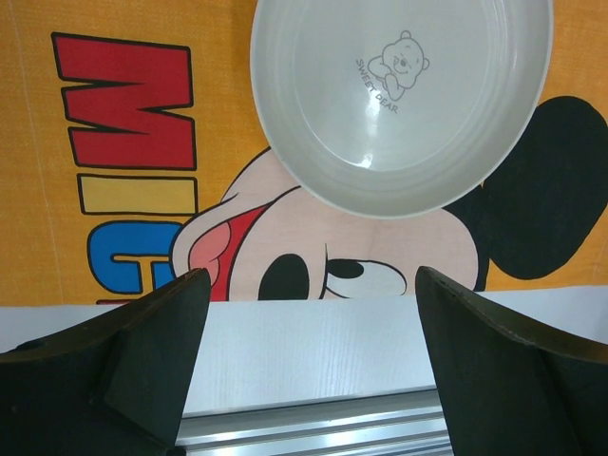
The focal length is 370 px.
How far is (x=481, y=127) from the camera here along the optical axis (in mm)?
272

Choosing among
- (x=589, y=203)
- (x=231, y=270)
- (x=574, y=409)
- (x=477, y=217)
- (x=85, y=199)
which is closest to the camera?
(x=574, y=409)

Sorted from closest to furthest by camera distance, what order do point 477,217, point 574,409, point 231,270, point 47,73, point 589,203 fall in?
point 574,409 → point 47,73 → point 231,270 → point 477,217 → point 589,203

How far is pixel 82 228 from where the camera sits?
0.248 metres

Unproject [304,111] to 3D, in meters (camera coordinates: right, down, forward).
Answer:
(-0.003, -0.077, 0.243)

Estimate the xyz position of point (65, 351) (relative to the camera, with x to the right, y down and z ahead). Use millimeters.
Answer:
(-45, 23, 67)

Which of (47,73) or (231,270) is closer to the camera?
(47,73)

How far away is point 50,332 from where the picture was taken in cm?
27.2

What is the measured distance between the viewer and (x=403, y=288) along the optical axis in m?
0.325

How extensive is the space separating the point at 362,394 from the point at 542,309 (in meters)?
0.205

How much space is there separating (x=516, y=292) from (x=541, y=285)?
0.087 ft

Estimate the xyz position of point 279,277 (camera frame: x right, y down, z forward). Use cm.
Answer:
(-2.3, 3.9, 29.5)

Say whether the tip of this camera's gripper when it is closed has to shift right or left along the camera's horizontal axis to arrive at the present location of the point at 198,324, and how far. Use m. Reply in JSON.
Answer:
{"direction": "left", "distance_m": 0.041}

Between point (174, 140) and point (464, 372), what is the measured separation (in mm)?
213

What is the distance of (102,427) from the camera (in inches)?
2.97

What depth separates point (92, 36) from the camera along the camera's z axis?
208 millimetres

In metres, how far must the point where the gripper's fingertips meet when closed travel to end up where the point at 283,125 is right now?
0.121

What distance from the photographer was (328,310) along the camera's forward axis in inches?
12.55

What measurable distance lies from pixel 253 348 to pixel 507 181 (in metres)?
0.255

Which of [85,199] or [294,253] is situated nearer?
[85,199]

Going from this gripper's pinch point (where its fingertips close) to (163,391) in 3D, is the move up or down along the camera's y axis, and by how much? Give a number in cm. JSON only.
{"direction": "down", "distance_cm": 2.7}

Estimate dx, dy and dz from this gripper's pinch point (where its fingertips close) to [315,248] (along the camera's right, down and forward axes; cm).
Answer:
(0.4, -0.4, 14.2)

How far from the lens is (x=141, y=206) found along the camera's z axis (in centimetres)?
25.1

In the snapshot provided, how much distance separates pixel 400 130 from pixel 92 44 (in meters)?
0.200

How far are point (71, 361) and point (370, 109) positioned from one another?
23.3 centimetres

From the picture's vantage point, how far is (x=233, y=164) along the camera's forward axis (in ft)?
0.833

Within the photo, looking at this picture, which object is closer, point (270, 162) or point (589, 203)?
point (270, 162)
